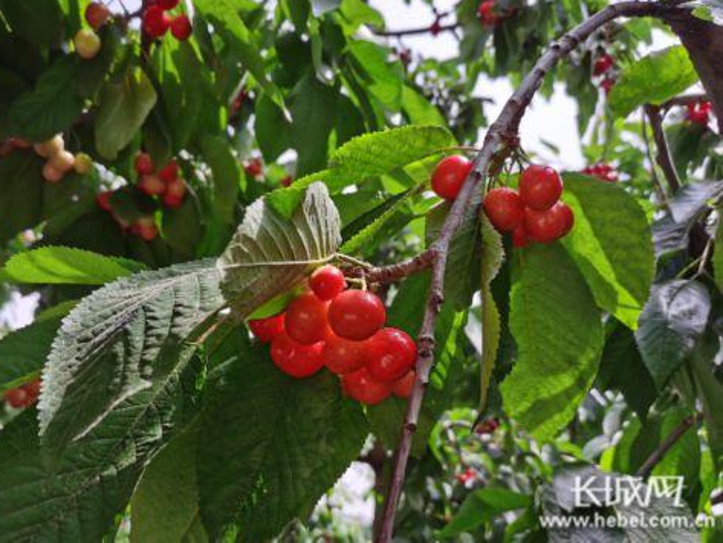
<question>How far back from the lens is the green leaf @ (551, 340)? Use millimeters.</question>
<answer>505 mm.</answer>
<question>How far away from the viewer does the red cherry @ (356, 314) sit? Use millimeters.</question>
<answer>The depth is 438 mm.</answer>
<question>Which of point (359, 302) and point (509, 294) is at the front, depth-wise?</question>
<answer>Point (359, 302) is the nearer one.</answer>
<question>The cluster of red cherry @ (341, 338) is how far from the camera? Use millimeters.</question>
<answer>456 mm from the camera.</answer>
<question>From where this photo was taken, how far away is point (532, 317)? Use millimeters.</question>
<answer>I'd estimate 510 mm.</answer>
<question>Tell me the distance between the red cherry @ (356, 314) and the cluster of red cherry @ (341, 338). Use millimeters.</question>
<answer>approx 21 mm</answer>
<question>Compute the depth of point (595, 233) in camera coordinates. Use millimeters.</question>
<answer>It's about 531 mm away.</answer>
